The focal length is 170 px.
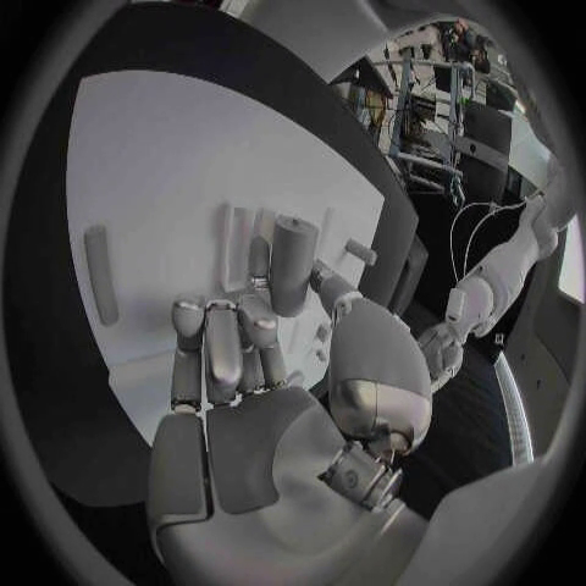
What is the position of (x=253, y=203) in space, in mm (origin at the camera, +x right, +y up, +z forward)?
(-28, 58, 125)

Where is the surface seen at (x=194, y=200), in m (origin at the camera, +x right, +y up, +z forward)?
(-0.065, 0.051, 0.097)

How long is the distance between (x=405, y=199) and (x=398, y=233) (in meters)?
0.081

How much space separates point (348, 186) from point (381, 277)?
1.036ft

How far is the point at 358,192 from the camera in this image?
0.204 metres

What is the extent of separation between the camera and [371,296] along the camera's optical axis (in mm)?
425

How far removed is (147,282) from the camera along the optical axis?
94 mm

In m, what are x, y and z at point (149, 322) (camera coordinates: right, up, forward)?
(-0.112, -0.020, 0.104)

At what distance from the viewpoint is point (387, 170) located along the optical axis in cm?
24.1

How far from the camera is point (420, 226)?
2.249m

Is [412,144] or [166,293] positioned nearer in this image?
[166,293]

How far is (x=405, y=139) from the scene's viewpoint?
720 millimetres

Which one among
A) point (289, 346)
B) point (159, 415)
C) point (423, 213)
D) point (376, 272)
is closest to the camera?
point (159, 415)

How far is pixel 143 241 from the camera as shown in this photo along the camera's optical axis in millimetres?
83

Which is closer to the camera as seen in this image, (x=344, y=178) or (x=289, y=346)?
(x=344, y=178)

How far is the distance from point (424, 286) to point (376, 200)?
3.145 metres

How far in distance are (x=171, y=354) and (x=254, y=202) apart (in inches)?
5.24

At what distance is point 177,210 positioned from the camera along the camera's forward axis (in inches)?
3.61

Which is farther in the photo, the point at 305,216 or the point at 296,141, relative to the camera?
the point at 305,216

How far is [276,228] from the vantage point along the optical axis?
0.380ft

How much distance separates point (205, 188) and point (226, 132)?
3.6cm

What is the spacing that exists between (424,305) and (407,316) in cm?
65.1

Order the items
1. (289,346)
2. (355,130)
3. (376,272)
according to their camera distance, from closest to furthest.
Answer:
1. (355,130)
2. (289,346)
3. (376,272)
